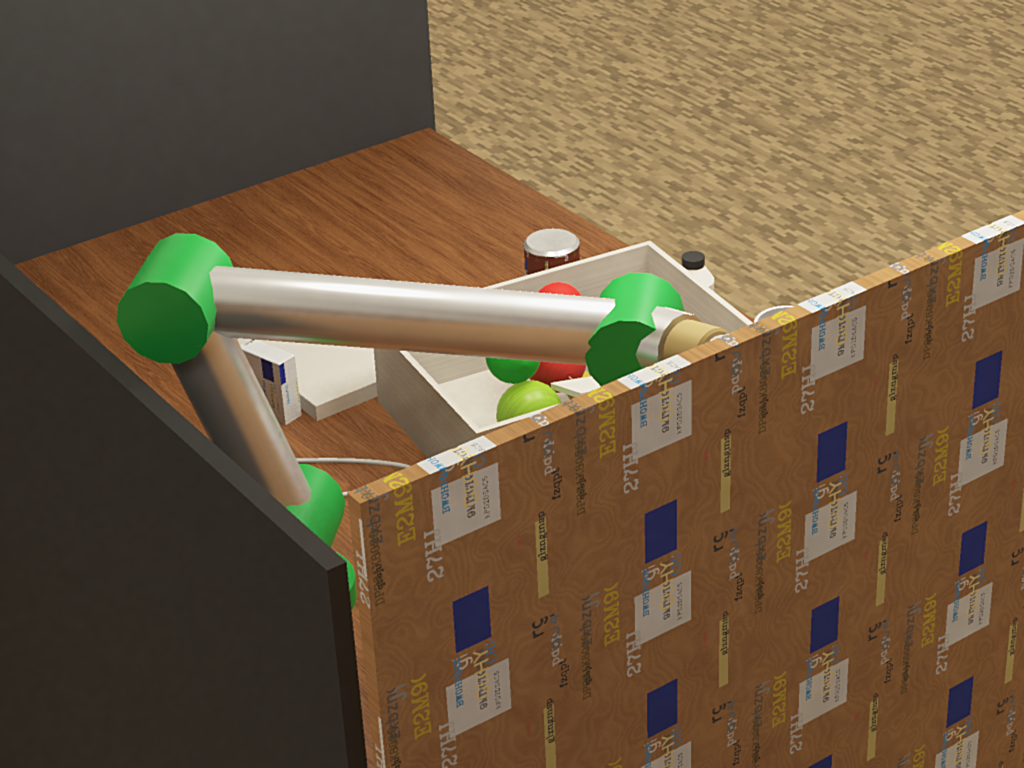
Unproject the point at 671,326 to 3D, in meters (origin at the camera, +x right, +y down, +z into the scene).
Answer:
(0.166, -0.060, 2.251)

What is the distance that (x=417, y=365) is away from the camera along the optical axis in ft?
8.510

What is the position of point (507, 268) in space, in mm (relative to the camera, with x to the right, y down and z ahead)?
(-6, -162, 3041)

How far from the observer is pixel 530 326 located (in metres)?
2.258

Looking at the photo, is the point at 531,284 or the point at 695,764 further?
the point at 531,284

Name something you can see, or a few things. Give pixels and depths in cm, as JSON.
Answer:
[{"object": "box", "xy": [275, 378], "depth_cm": 268.6}]

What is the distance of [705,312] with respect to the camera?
273.5cm

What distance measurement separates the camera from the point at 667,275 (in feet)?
9.198

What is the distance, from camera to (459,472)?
71.51 inches

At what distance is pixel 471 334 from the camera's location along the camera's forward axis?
7.376 ft

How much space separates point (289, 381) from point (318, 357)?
12.2 centimetres

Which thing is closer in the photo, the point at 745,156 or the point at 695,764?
the point at 695,764

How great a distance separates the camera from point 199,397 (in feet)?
7.335

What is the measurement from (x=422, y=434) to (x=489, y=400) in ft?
0.459

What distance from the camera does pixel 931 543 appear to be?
226.2 cm

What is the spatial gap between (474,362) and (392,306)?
22.32 inches

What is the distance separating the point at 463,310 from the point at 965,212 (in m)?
2.585

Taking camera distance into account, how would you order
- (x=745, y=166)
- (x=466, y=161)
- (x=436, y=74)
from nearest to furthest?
(x=466, y=161) → (x=745, y=166) → (x=436, y=74)
